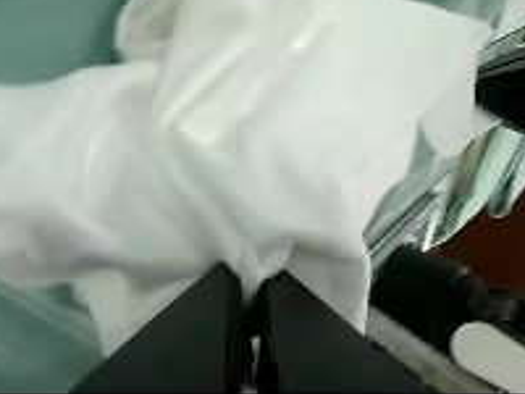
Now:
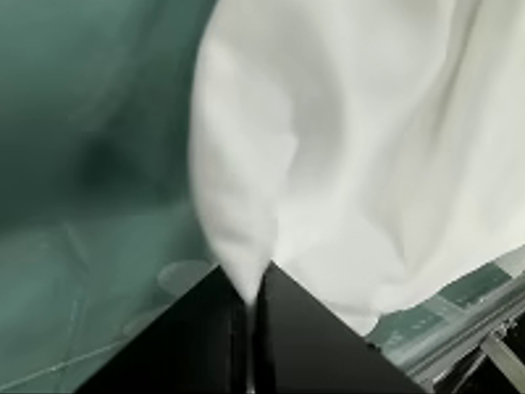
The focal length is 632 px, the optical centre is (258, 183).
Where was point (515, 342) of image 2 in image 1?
[383, 304]
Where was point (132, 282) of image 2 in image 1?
out of view
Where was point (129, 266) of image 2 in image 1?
out of view
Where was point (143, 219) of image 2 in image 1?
out of view
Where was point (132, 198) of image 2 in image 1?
out of view
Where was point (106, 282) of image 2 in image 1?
out of view
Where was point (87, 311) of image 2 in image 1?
out of view
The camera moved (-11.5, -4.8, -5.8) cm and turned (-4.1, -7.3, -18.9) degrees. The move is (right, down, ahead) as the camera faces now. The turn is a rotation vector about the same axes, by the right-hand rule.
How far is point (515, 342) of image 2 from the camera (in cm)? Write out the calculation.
Match in image 1: (383, 304)
Lens distortion: small
Without the rotation = (383, 304) rotated by (4.1, 7.3, 18.9) degrees = (426, 309)
Parallax in x = 426 - 515 = -89 px
Pixels from centre = 426 - 258 = 168 px
Depth = (focal length × move right - pixels from centre × move ahead) / parallax = (632 × (-11.5) - 168 × (-5.8)) / (-89) = (-7268 - (-974.4)) / (-89) = -6293.6 / (-89) = 70.7 cm
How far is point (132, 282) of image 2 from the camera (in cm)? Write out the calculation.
Match in image 1: out of view, so can't triangulate
Depth by eye ≈ 18.4 cm
